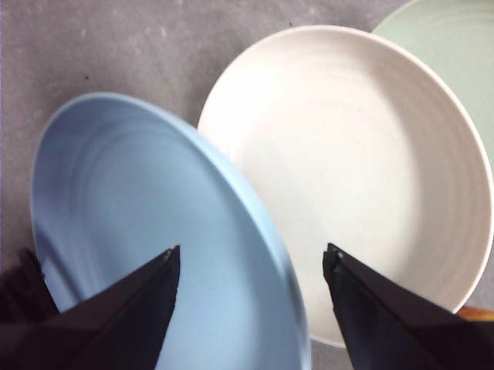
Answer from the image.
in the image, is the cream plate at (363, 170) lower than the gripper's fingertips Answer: No.
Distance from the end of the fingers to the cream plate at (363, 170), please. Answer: Around 11.5cm, I'd say.
